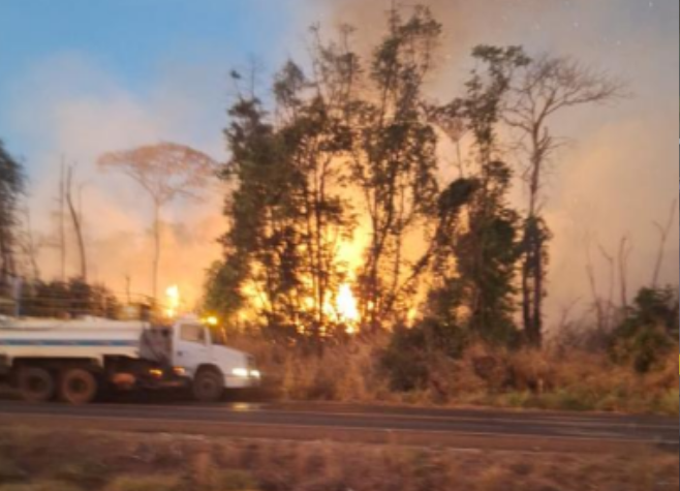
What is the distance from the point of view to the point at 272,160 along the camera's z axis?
31719 mm

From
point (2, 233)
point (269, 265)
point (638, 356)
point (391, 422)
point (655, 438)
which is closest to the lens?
point (655, 438)

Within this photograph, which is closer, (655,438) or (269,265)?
(655,438)

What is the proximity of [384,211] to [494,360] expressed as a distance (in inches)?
271

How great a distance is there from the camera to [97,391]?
78.3 feet

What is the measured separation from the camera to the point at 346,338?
1200 inches

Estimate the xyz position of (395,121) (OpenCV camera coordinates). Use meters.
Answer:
(1.75, -3.94, 32.19)

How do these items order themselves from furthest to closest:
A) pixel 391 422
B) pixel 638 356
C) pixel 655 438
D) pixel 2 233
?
pixel 638 356 → pixel 2 233 → pixel 391 422 → pixel 655 438

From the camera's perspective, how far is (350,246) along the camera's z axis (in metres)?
32.8

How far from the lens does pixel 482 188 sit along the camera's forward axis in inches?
1241

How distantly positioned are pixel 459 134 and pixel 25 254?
562 inches

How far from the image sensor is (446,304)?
31.6m

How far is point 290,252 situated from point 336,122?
442 cm

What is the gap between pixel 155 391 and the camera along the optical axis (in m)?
25.1

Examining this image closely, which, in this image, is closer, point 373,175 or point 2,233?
point 2,233

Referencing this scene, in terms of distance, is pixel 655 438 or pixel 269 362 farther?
pixel 269 362

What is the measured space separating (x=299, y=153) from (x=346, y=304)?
499cm

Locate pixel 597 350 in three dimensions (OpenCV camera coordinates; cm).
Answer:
(730, 299, 2873)

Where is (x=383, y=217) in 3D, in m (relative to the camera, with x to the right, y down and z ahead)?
(1.42, -0.91, 32.91)

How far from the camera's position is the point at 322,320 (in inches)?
1241

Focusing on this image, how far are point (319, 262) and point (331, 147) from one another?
3.69 meters

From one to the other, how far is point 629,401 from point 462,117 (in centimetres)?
1050

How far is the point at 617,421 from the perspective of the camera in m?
20.6
